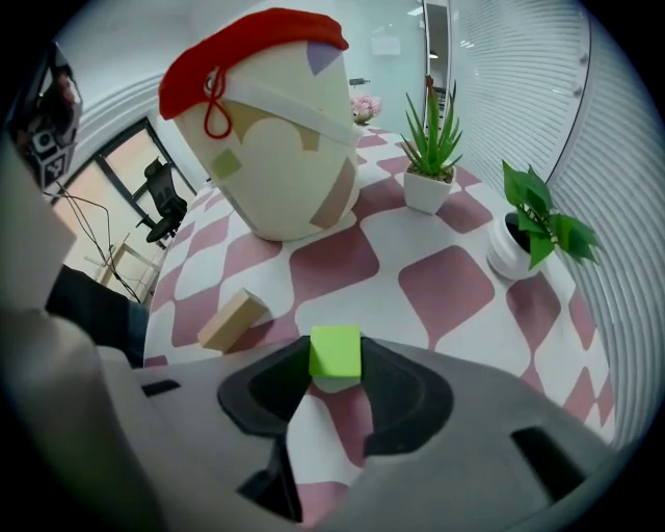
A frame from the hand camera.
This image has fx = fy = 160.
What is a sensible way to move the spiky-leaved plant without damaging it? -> Hold it by the pot, keeping it upright
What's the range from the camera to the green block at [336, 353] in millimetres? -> about 95 mm
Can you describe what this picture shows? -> A gripper holds a small green block above a checkered tabletop with a tan block, two potted plants and a large pale container with a red drawstring cloth on top.
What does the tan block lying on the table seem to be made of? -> It seems to be made of wood.
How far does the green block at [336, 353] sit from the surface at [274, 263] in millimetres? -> about 110 mm
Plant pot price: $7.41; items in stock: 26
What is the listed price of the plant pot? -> $7.41
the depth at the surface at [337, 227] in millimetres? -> about 176 mm
